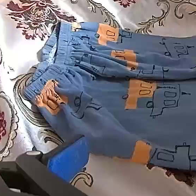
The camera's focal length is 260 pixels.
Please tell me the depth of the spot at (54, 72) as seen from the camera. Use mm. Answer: It's 346 mm away.
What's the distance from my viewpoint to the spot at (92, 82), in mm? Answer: Around 374 mm.
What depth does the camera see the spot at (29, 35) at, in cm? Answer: About 40.3 cm from the camera.
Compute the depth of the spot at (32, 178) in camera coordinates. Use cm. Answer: 8.3 cm or so.
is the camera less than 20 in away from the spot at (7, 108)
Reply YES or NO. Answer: YES
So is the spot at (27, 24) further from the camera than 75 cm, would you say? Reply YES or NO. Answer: NO
